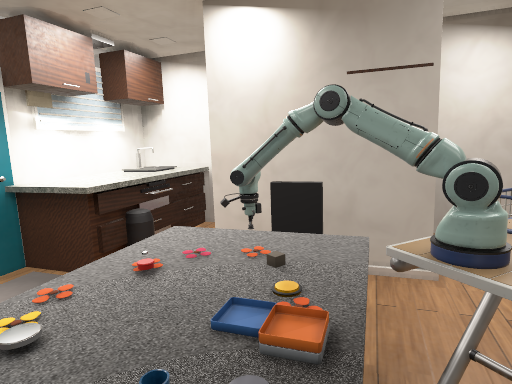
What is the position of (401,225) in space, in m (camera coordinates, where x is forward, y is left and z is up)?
(3.031, -1.324, -0.305)

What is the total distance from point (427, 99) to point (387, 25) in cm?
71.4

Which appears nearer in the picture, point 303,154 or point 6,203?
point 303,154

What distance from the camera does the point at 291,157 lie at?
3.27 meters

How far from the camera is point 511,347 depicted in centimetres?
200.7

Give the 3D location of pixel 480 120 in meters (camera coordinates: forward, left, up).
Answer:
(4.073, -2.746, 0.875)

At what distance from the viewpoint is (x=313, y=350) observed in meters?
0.80

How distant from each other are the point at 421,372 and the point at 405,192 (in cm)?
157.7

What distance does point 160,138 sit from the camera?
5617 mm

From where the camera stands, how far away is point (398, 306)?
2543 mm

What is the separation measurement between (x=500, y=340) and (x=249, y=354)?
2.03 metres

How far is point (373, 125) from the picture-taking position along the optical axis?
898mm

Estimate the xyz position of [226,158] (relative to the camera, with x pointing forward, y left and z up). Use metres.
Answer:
(3.505, 0.310, 0.353)

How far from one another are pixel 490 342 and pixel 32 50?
455.9 cm

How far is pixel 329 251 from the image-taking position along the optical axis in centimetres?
162.3

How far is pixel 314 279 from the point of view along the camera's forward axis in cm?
130.3

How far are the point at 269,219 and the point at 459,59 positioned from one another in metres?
3.07

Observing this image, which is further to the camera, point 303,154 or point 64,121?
point 64,121

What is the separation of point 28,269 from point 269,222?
2680 millimetres

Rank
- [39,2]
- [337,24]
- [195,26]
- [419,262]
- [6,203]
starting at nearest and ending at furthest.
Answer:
[419,262]
[337,24]
[39,2]
[6,203]
[195,26]

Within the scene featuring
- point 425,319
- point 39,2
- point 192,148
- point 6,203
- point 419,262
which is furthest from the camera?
point 192,148

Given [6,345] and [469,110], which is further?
[469,110]

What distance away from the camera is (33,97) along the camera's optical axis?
378.9cm
